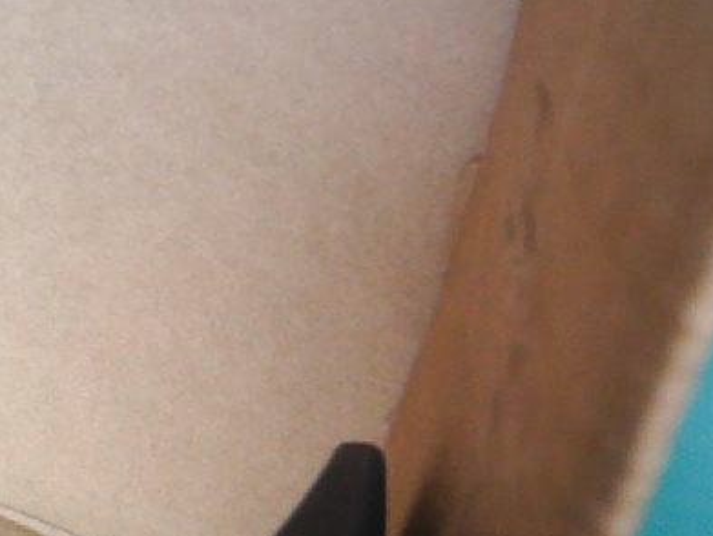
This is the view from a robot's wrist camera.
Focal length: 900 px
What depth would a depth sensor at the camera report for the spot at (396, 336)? Around 6.4 inches.
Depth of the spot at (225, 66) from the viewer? Close to 6.3 inches.
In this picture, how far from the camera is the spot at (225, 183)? Around 6.5 inches.
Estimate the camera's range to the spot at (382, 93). Somewhere near 6.0 inches.
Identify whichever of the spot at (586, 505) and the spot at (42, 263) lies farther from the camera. the spot at (42, 263)
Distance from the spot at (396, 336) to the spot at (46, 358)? Just about 2.7 inches.
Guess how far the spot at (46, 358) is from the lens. It's roughly 7.1 inches from the lens.
